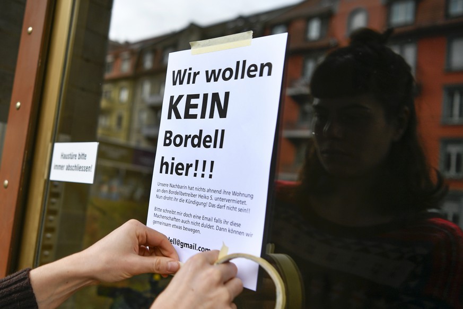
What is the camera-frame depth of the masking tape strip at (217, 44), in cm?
66.4
